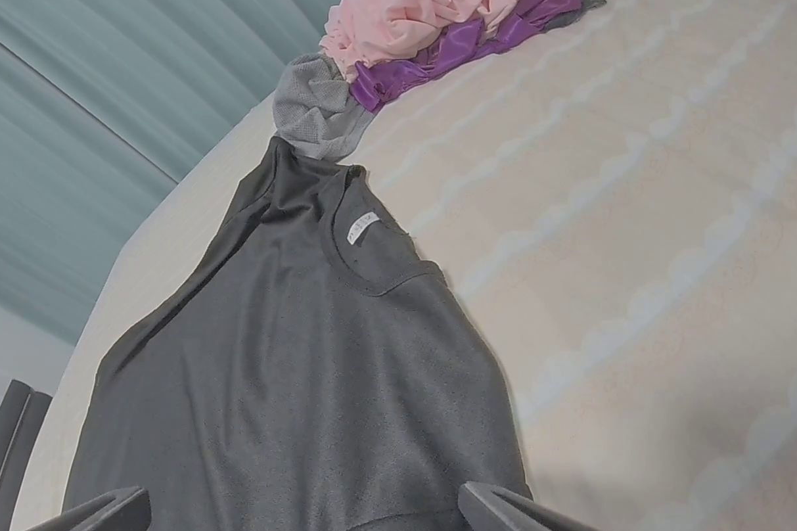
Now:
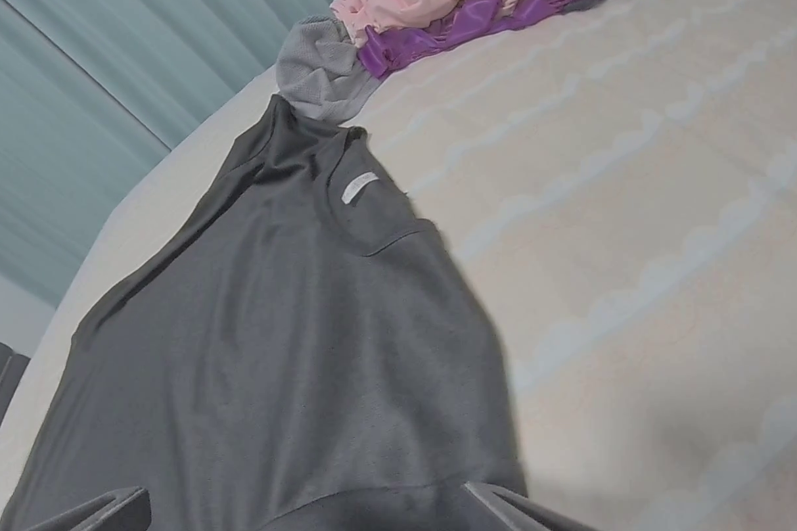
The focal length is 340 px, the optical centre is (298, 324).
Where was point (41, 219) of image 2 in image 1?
[51, 259]
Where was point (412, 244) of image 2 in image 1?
[417, 286]
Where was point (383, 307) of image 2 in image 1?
[395, 347]
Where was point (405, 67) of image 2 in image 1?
[396, 98]
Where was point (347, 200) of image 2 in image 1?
[352, 241]
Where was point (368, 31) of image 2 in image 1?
[358, 66]
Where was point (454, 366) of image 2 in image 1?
[463, 401]
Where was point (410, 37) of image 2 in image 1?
[399, 69]
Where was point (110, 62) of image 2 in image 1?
[108, 102]
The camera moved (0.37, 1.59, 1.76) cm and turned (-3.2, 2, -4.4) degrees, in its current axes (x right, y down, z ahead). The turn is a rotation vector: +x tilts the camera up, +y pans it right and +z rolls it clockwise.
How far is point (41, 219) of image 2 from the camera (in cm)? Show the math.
Same point in image 1: (51, 259)
Lens distortion: too large to triangulate
Depth ≈ 175.6 cm
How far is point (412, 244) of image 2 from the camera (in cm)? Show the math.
Same point in image 1: (417, 286)
Lens distortion: small
Without the rotation = (417, 286) rotated by (3.2, -2, 4.4) degrees = (408, 276)
Shift in y = 276 - 244 = 32 px
Pixels from centre = 276 - 324 = -48 px
Depth = (focal length × move down - pixels from centre × move ahead) / shift = (340 × 1.59 - (-48) × 1.76) / 32 = (540.6 - (-84.48)) / 32 = 625.08 / 32 = 19.5 cm
